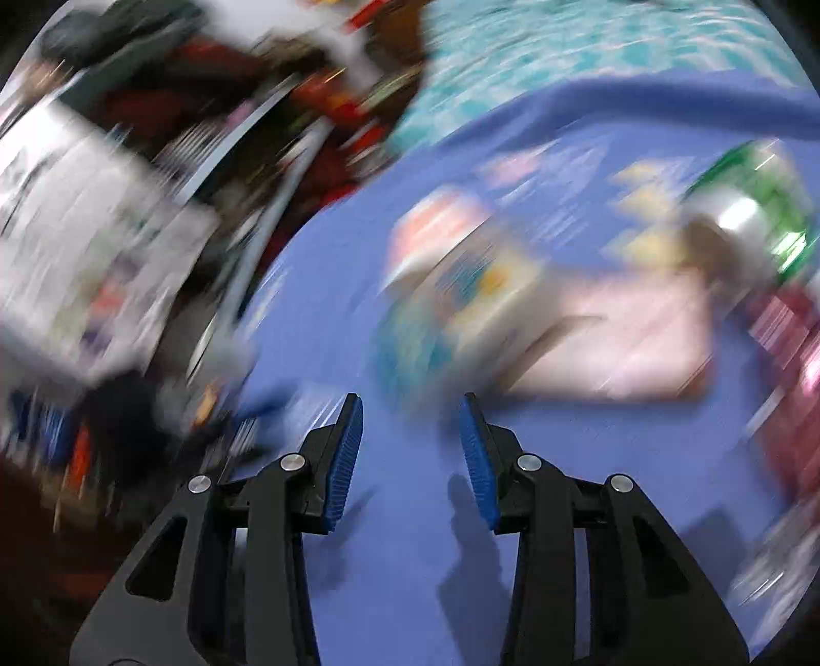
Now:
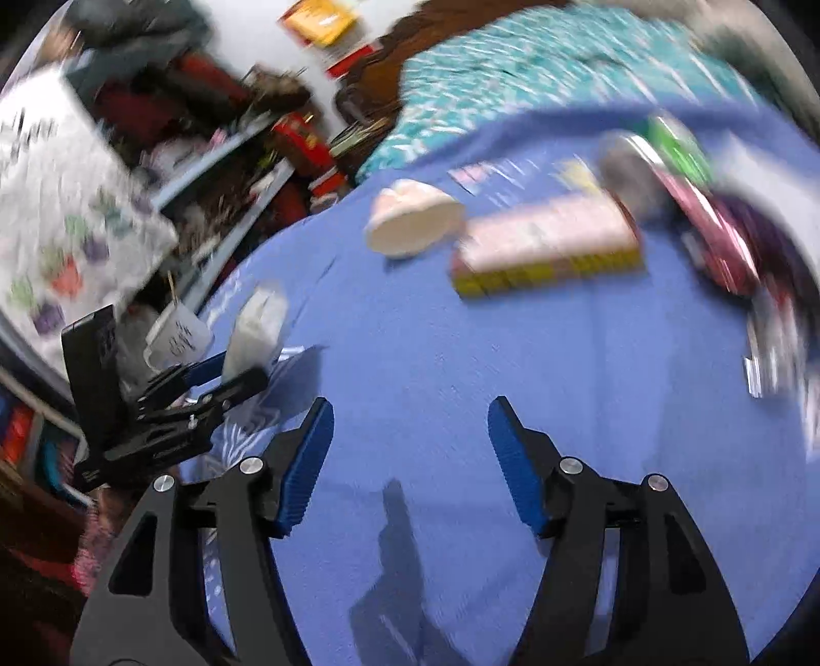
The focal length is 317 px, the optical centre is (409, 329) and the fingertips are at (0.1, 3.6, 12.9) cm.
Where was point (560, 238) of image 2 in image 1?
[615, 350]
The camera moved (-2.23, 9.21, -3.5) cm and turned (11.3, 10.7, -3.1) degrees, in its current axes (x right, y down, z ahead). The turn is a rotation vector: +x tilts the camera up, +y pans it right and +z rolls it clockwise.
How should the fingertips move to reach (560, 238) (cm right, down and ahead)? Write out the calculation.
Match in image 1: (615, 350)
Lens distortion: too large to triangulate
Depth by eye ≈ 16.3 cm
Right of the camera ≈ 8.7 cm
Down from the camera ≈ -5.3 cm
Offset = (right, down, depth) − fingertips = (8.7, -5.3, 16.3) − (0.1, 3.6, 12.9) = (8.6, -8.9, 3.4) cm
If I closed now, would that point be between the fingertips? no
